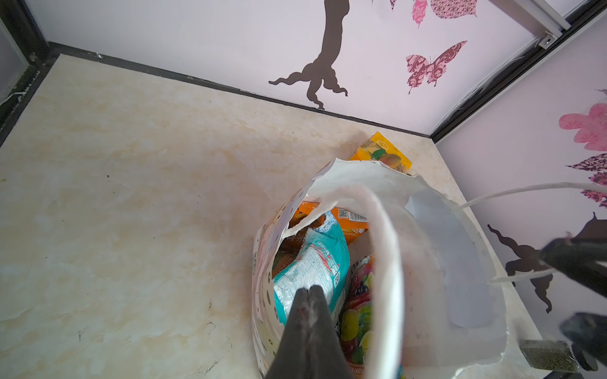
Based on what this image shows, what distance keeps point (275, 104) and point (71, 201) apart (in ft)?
1.460

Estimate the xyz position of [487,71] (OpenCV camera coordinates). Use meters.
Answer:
(0.609, -0.345, 0.716)

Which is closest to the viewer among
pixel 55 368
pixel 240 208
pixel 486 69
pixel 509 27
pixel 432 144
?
pixel 55 368

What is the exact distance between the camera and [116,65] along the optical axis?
0.458 meters

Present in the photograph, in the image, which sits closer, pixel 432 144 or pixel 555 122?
pixel 555 122

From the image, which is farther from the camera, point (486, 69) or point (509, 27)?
point (486, 69)

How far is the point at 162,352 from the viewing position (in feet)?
0.886

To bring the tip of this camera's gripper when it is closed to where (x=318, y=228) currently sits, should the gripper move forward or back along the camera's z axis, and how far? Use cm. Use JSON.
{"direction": "forward", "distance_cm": 14.2}

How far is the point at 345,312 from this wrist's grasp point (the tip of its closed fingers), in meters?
0.220

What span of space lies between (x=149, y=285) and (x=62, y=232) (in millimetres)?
131

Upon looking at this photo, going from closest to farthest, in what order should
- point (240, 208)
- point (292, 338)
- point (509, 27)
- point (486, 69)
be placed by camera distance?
point (292, 338)
point (240, 208)
point (509, 27)
point (486, 69)

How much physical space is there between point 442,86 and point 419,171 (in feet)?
0.952

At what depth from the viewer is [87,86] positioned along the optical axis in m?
0.397

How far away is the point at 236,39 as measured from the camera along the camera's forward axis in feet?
1.614

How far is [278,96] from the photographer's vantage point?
2.055ft

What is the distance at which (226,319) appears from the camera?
31.2 centimetres

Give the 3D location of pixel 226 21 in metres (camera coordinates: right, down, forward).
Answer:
(-0.174, -0.322, 0.460)

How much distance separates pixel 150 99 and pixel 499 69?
103.2 cm

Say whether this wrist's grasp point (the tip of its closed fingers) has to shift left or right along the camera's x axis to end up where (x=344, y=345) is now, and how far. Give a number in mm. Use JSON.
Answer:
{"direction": "right", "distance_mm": 47}

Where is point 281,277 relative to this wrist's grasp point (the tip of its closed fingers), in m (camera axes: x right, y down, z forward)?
(-0.021, 0.026, 0.088)

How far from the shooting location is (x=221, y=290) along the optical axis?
327mm

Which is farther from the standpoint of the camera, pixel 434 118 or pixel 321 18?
pixel 434 118

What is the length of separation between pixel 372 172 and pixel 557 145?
2.493 feet

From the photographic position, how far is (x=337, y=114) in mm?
719

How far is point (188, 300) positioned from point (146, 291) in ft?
0.184

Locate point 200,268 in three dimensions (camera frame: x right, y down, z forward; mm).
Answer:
(-166, 129, 330)

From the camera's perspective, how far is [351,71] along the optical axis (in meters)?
0.622
